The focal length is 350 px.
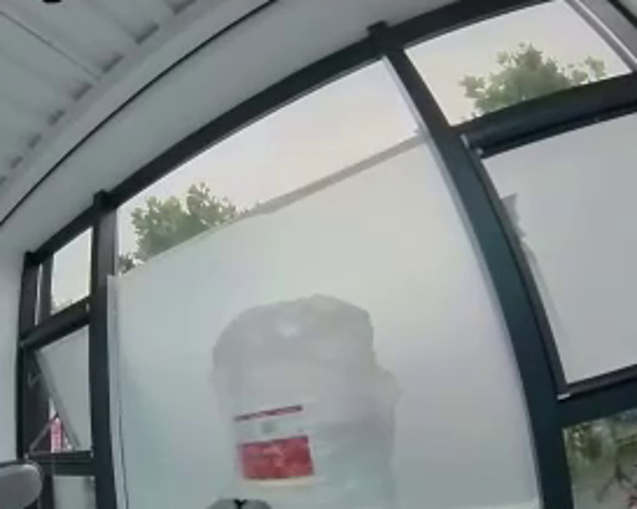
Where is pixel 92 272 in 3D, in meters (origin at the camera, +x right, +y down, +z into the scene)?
(-1.185, 0.051, 1.635)

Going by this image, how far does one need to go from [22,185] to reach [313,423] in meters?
2.255

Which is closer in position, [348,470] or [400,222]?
[348,470]

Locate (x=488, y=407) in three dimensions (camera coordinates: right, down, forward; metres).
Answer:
(0.488, 0.399, 0.901)

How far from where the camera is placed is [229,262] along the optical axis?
55.60 inches

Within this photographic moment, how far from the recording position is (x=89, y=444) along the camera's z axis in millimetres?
1370

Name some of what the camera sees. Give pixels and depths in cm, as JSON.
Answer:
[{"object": "bottle", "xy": [306, 400], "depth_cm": 44.8}]

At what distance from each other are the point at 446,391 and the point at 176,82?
5.384 feet

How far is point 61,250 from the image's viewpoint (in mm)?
2030

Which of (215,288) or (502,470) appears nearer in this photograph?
(502,470)

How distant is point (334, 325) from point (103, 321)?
59.14 inches

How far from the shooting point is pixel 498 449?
846mm

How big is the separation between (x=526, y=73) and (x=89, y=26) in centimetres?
182.5

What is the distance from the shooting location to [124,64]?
1.518 metres

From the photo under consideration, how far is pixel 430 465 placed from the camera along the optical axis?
0.888 meters

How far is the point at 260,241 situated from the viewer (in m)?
1.390

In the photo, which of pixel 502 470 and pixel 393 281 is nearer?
pixel 502 470

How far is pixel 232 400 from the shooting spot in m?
0.496
